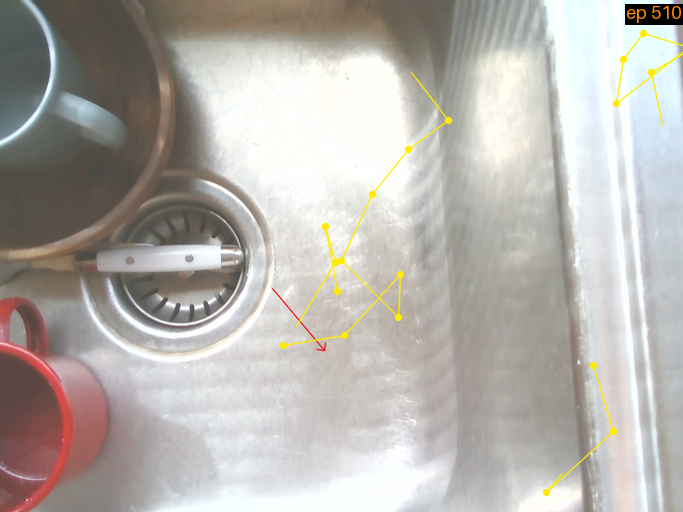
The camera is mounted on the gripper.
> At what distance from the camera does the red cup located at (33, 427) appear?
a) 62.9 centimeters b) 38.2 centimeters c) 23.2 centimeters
b
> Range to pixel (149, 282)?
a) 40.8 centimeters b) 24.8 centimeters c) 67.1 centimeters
a
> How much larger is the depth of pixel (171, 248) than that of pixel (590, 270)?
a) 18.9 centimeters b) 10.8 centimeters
a
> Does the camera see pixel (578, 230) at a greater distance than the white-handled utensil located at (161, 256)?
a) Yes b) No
b
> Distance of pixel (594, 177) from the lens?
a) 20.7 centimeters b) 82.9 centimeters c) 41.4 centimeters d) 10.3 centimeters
a
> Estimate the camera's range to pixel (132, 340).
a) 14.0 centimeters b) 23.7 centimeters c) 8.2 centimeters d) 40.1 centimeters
d
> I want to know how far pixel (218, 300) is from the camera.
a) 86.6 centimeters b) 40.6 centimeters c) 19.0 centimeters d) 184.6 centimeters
b
